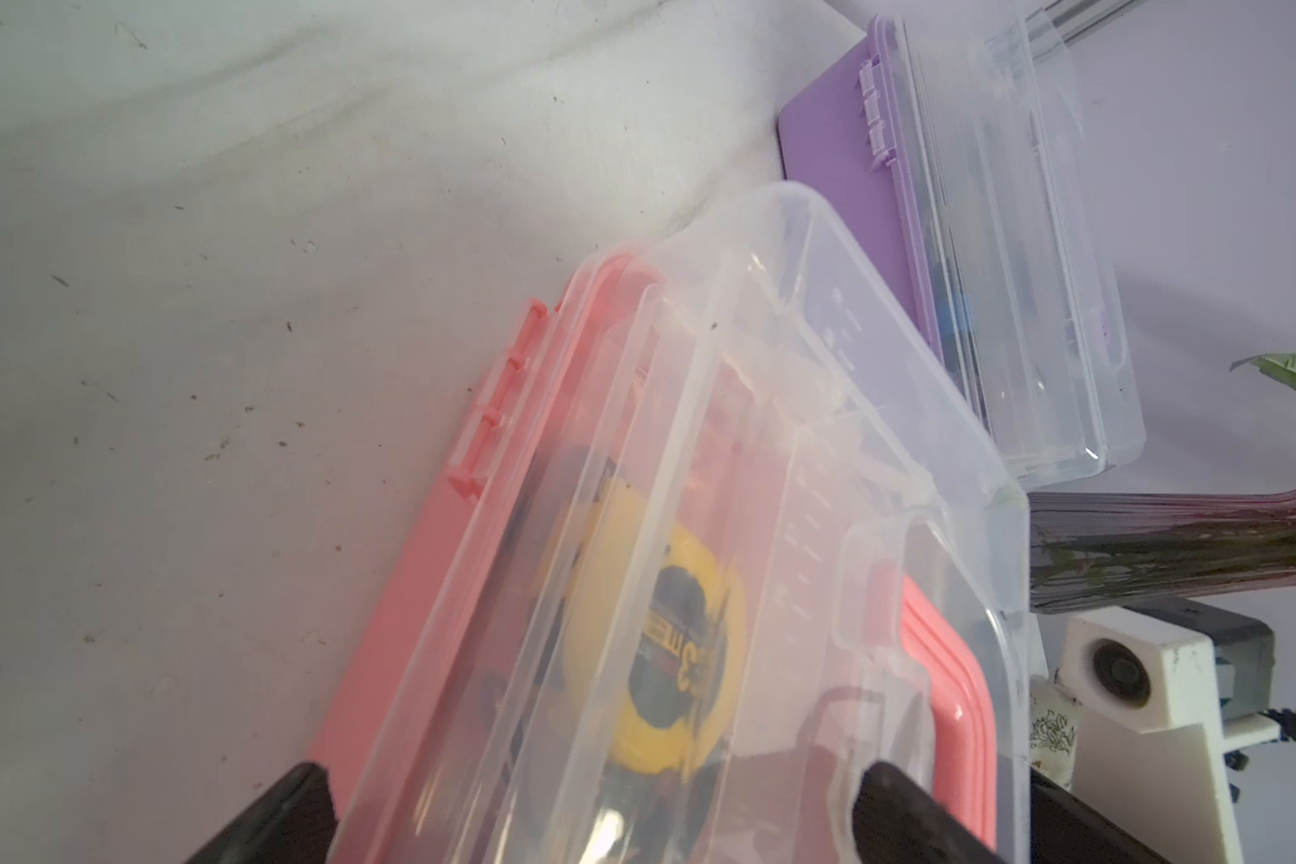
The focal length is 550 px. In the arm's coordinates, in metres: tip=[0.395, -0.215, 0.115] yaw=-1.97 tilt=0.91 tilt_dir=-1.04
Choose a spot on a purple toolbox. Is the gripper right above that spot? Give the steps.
Purple toolbox: at (837, 162)
Where the gripper would land: (410, 714)
Error right in the image ~ 0.225 m
Error up in the image ~ 0.278 m
Image right, in the arm's axes = (cos(yaw), sin(yaw)) = (cos(-1.97), sin(-1.97)) = (-0.389, -0.921)
Image up, in the arm's axes = (-sin(yaw), cos(yaw)) = (0.921, -0.389)
Move = error right * image right + error up * image up = 0.225 * (-0.389, -0.921) + 0.278 * (0.921, -0.389) = (0.169, -0.315) m
New position = tip + move = (0.395, -0.215) + (0.169, -0.315) = (0.564, -0.530) m
Length of the move = sqrt(0.169**2 + (-0.315)**2) = 0.357 m
Lined up (within 0.02 m)? 0.357 >= 0.02, so no
